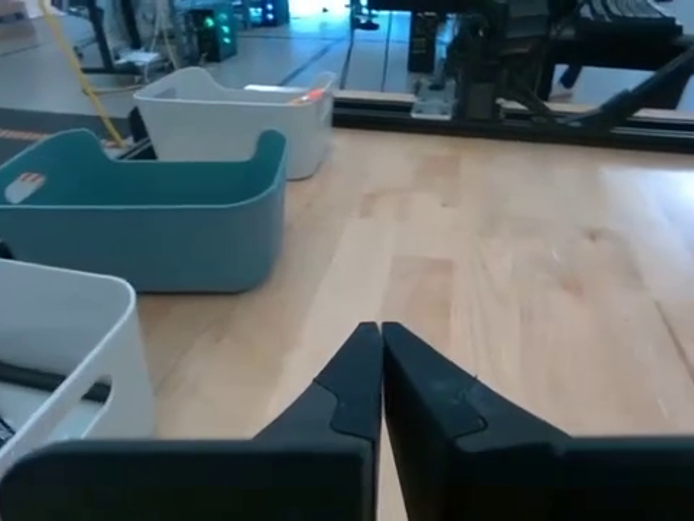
Determine whether the bins at (206, 239) is positioned at a distance of less than 0.44 meters from the camera.
A: Yes
B: No

A

Could you check which is nearer to the camera, the point at (286, 204) or the point at (366, 97)?
A: the point at (366, 97)
B: the point at (286, 204)

B

Measure the bins at (206, 239) to the point at (366, 97), straight line.
A: 0.454 meters
B: 0.263 meters
C: 0.784 meters

A

Depth reading at the point at (412, 255)?
A: 0.251 meters
B: 0.374 meters

B

